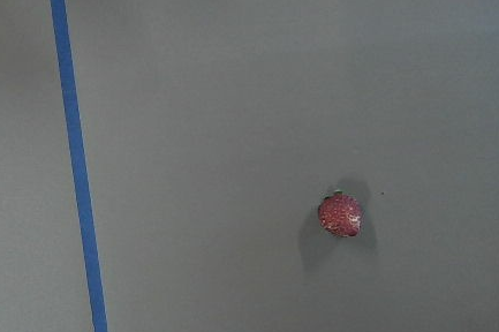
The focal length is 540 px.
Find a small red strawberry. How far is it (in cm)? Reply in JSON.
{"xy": [340, 212], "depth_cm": 37.7}
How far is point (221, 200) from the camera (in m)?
0.395
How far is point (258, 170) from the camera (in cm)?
39.8
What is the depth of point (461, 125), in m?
0.415
